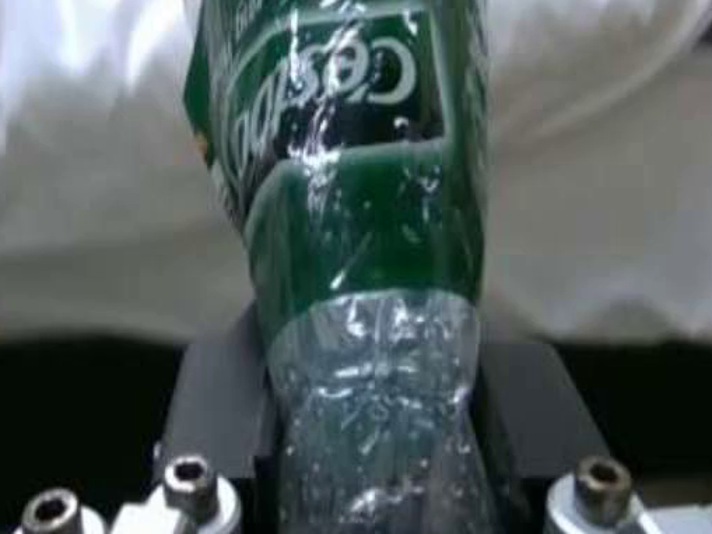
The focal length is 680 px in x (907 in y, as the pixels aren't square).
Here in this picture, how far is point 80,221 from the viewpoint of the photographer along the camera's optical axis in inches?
16.77

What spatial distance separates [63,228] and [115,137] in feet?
0.183

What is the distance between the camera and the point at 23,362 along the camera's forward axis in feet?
1.569

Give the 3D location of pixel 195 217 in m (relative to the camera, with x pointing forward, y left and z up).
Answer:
(0.462, 0.111, 0.025)

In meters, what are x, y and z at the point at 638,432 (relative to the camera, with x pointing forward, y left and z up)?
(0.691, -0.281, -0.126)

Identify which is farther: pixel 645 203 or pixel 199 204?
pixel 645 203

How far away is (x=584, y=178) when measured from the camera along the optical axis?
0.593 meters

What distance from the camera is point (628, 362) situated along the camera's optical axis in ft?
2.159

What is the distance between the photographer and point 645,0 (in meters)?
0.563

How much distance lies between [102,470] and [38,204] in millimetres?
181

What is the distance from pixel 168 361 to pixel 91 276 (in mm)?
88

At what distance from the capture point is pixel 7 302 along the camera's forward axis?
1.422 feet

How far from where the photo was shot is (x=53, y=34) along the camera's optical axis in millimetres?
402

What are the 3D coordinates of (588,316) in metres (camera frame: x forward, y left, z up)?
(0.606, -0.200, -0.034)

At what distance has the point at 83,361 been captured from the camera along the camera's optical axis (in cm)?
49.0

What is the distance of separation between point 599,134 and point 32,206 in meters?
0.440

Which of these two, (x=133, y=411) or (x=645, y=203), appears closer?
(x=133, y=411)

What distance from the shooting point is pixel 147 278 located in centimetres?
46.3

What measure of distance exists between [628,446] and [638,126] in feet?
0.807

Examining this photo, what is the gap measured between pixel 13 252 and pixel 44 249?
0.060 feet
